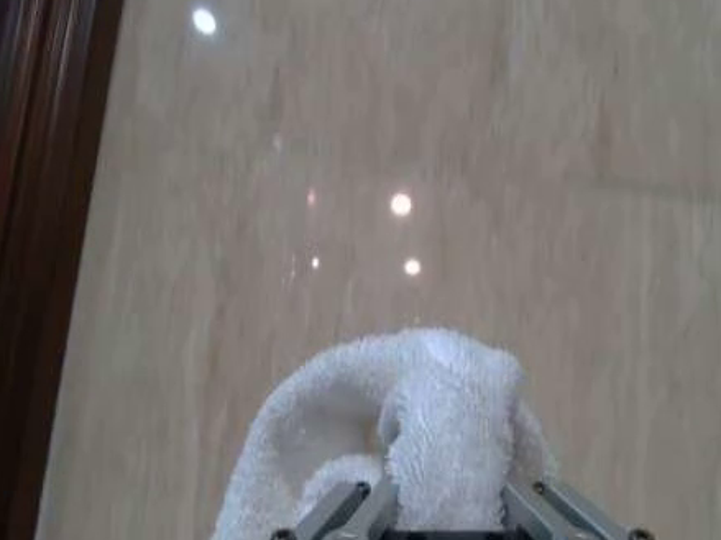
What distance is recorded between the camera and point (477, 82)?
0.33m

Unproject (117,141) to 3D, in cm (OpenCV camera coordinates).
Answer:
(-15.0, -5.9, 35.1)

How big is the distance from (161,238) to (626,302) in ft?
0.91

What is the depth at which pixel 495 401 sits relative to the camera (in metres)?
0.18

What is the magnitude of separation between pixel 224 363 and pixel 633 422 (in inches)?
9.20

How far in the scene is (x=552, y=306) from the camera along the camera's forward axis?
298 mm

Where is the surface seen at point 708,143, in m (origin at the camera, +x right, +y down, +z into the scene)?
(0.213, -0.058, 0.305)

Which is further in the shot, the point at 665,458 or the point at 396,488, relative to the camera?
the point at 665,458

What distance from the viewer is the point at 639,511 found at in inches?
10.67

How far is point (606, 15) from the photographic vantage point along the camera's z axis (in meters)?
0.33

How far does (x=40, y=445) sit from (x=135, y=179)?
0.13m

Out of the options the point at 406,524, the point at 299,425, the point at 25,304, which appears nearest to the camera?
the point at 406,524

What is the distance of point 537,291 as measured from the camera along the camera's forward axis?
0.986ft

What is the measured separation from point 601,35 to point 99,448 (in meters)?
0.35

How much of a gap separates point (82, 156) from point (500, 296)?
254 mm

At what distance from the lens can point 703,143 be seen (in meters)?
0.31

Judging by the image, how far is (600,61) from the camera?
1.061 ft

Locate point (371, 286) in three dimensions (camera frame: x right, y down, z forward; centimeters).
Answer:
(0.8, 0.8, 31.3)

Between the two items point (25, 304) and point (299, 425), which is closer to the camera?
point (299, 425)

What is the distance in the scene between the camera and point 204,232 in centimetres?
33.2

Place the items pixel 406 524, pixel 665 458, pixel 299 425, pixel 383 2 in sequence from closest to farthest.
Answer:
pixel 406 524 < pixel 299 425 < pixel 665 458 < pixel 383 2

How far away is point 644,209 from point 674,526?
0.14 m

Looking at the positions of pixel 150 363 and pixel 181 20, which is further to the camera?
pixel 181 20
